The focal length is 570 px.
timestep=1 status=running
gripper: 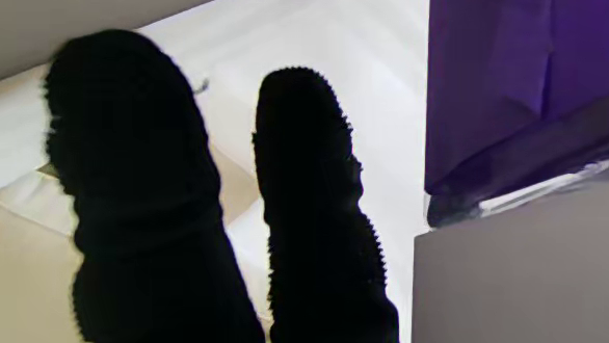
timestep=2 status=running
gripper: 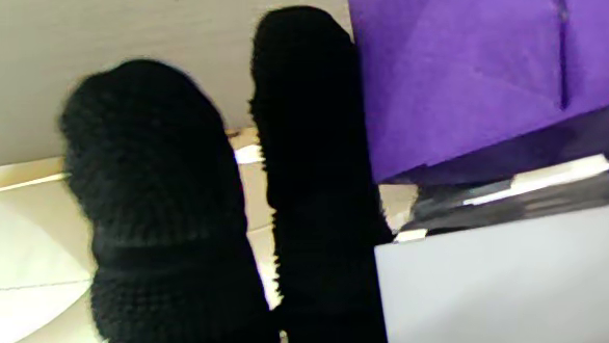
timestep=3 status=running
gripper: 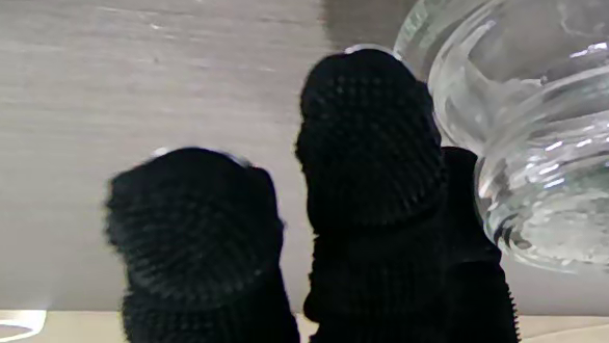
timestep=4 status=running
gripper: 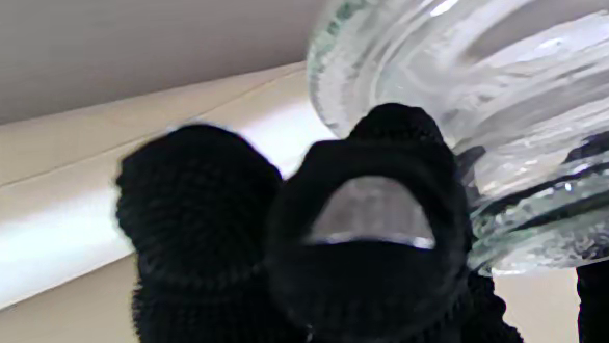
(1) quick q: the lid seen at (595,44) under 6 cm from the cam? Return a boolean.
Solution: false
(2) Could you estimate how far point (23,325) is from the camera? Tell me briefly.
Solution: About 39.2 cm.
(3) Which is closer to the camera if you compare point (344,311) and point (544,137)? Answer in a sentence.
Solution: The closer one is point (344,311).
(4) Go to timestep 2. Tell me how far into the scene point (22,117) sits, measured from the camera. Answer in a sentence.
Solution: I'd estimate 35.7 cm.
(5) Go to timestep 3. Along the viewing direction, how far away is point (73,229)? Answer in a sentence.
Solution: That's 25.6 cm.
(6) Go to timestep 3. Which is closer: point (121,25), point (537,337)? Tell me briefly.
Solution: Point (121,25), it seems.
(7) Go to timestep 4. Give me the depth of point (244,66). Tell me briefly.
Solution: Somewhere near 42.9 cm.
